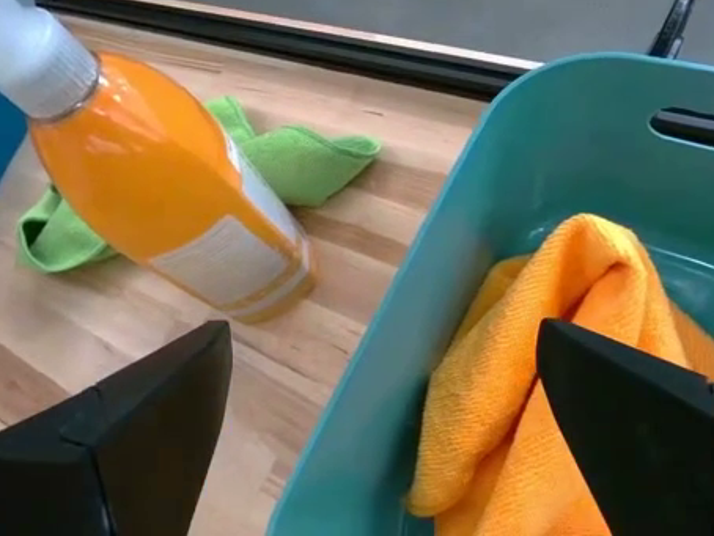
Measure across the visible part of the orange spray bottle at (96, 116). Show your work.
Physical span ≈ 5.9 cm
Edges: (49, 173), (141, 63)
Span in pixels = √((141 - 49)² + (173 - 63)²) = 143 px
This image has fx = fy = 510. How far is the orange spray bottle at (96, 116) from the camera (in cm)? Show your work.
Distance = focal length · physical span / span in pixels = 510 · 5.9 / 143 = 21.0 cm
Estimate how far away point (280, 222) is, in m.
0.30
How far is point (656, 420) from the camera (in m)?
0.07
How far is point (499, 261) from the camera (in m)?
0.31
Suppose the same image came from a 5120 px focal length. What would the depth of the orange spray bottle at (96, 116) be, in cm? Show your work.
Distance = focal length · physical span / span in pixels = 5120 · 5.9 / 143 = 211.2 cm
